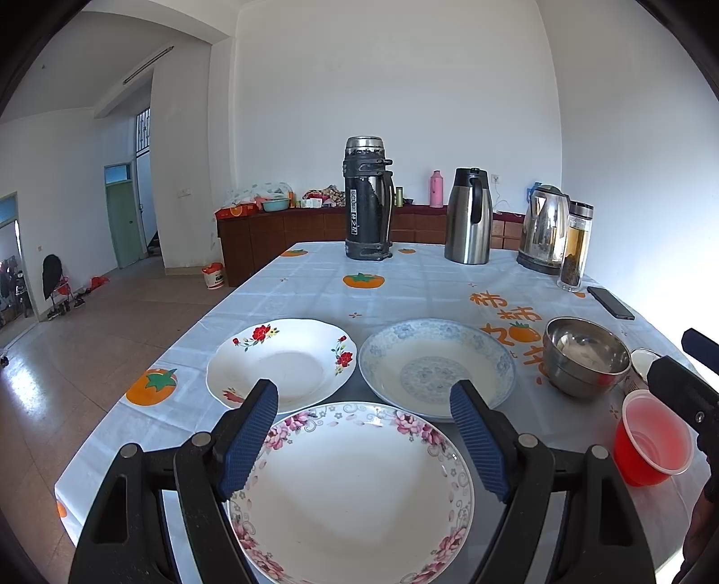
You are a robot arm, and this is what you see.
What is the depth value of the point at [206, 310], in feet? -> 7.6 ft
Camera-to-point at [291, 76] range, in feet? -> 6.9 ft
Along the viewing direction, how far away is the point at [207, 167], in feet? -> 8.6 ft
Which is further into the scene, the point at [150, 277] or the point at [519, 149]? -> The point at [150, 277]
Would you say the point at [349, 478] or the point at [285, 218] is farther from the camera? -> The point at [285, 218]
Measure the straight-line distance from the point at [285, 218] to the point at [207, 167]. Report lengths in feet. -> 4.8 ft
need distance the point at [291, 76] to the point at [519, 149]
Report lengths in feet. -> 8.2 ft
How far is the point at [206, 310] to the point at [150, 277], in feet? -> 6.9 ft
